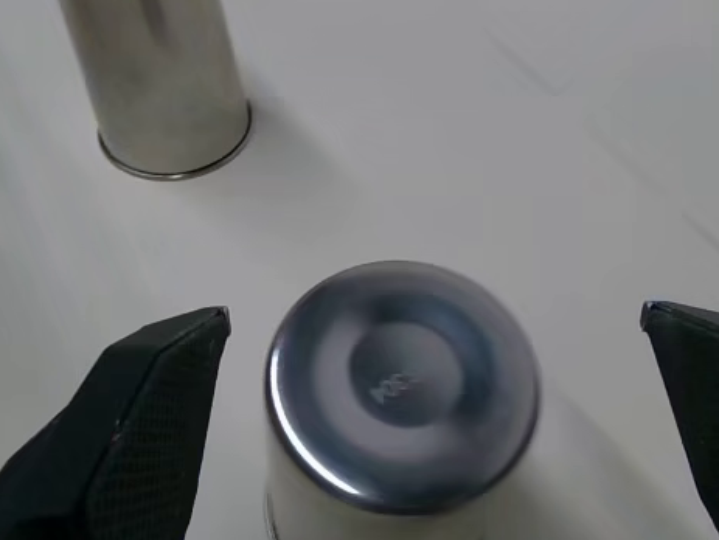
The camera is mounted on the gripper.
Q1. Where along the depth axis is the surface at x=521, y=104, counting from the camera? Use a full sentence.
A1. Looking through the camera, the surface at x=521, y=104 is about 27.1 cm away.

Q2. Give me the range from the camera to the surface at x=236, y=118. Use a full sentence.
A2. The camera sees the surface at x=236, y=118 at a depth of 23.7 cm.

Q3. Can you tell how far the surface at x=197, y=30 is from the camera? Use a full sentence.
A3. The depth of the surface at x=197, y=30 is 20.1 cm.

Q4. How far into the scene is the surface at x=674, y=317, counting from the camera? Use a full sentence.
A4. From where the picture was taken, the surface at x=674, y=317 is about 9.3 cm away.

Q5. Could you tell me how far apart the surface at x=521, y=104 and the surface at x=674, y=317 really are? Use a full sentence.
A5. Measured point to point, the surface at x=521, y=104 and the surface at x=674, y=317 are 19.7 cm apart.

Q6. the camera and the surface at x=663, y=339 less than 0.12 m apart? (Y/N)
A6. Y

